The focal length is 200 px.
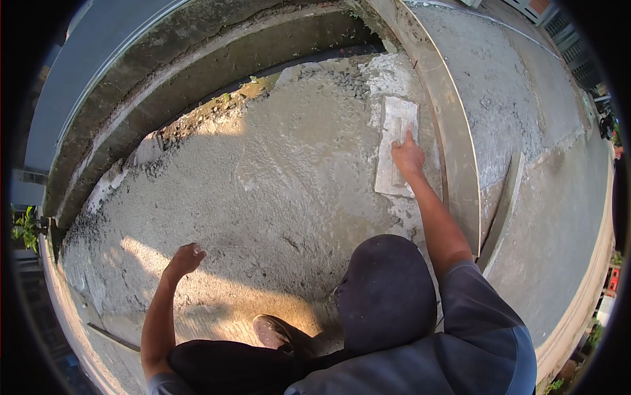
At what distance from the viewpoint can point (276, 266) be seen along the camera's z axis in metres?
0.604

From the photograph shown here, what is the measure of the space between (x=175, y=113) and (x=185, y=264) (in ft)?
4.118

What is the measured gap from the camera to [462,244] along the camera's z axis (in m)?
0.342

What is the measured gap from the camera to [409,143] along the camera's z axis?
489 mm

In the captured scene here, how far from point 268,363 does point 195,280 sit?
1.509 feet

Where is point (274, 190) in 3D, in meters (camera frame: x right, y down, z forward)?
(-0.142, -0.046, 0.612)

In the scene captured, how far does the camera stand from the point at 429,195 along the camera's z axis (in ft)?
1.416

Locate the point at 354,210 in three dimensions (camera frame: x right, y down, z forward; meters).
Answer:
(0.102, 0.017, 0.608)

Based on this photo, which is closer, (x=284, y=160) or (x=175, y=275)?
(x=175, y=275)

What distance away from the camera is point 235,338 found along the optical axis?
59.0 cm

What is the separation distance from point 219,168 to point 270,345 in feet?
2.033

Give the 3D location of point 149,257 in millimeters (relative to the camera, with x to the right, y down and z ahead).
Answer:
(-739, 224, 615)

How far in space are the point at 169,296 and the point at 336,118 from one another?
0.681 metres

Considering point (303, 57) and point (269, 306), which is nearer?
point (269, 306)

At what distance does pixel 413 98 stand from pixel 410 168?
1.073ft

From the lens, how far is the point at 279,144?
61.6 centimetres

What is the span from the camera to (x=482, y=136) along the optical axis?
54.6 cm

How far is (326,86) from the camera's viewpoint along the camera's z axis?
62.4 cm

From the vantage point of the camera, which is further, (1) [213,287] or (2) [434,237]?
(1) [213,287]

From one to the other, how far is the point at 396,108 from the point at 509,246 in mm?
770

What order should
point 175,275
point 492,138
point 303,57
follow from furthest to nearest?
point 303,57 > point 492,138 > point 175,275

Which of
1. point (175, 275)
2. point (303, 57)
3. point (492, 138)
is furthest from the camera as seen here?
point (303, 57)

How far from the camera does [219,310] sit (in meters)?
0.594
